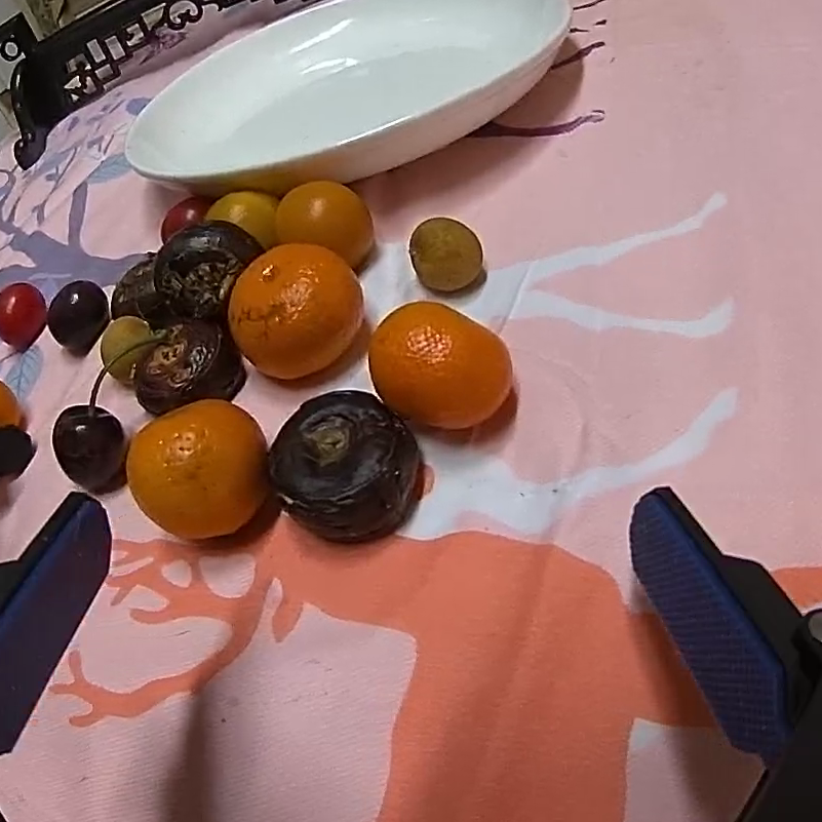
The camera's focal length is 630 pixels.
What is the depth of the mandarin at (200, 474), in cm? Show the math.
Physical span: about 3.6 cm
Endpoints: (178, 407), (222, 537)
Span in pixels = sqrt((222 - 178)^2 + (537 - 407)^2) = 137 px
Distance = focal length * physical span / span in pixels = 630 * 3.6 / 137 = 16.6 cm
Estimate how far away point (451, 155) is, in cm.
27.8
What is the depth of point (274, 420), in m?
0.199
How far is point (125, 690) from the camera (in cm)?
13.8
